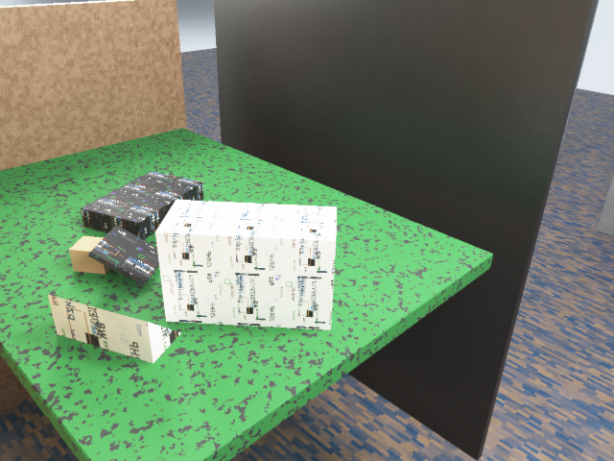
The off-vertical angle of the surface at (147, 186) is 90 deg.
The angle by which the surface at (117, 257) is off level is 28 deg.
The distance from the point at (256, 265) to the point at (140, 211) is 33.9 centimetres.
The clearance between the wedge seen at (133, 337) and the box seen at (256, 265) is 1.2 centimetres.
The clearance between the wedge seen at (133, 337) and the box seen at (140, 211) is 18.2 centimetres.
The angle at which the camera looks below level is 28 deg.
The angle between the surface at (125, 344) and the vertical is 0 deg.
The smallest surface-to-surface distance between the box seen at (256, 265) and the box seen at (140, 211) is 15.0 centimetres.
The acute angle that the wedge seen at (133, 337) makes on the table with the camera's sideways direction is 20 deg.
